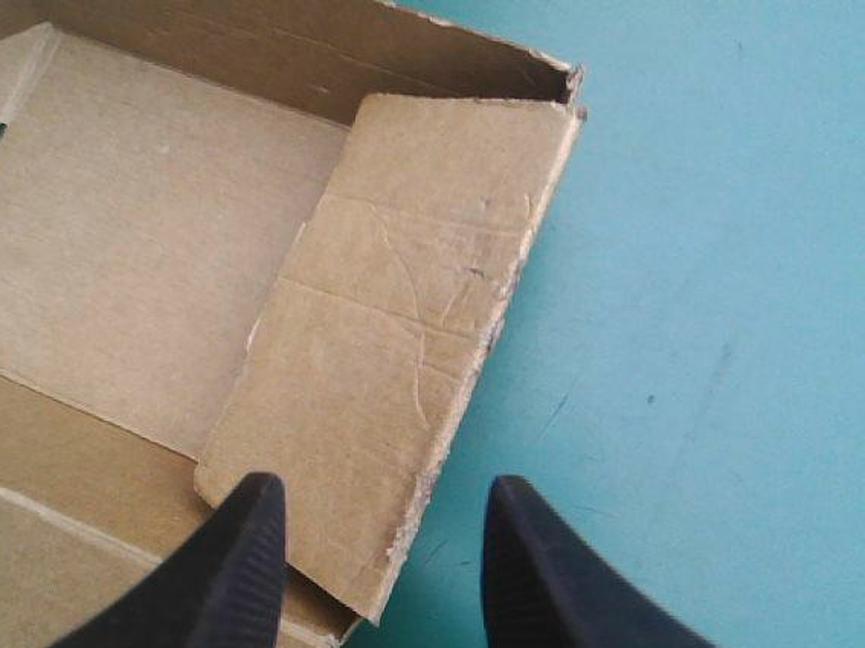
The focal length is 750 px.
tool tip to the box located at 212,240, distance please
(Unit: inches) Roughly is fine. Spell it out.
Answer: Ten inches.
